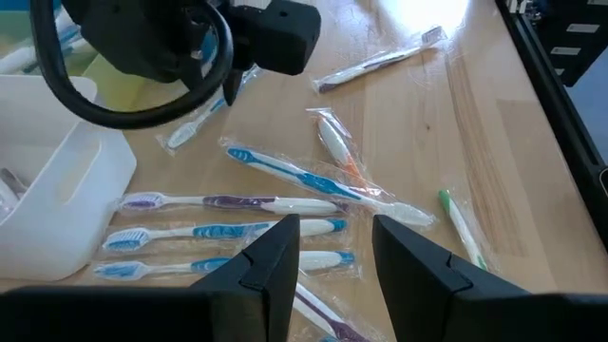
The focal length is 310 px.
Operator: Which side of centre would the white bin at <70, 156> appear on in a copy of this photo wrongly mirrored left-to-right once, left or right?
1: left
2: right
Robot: 2
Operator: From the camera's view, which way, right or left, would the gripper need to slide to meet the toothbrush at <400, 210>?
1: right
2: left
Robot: 1
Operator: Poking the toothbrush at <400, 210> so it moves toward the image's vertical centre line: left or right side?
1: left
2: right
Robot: 2
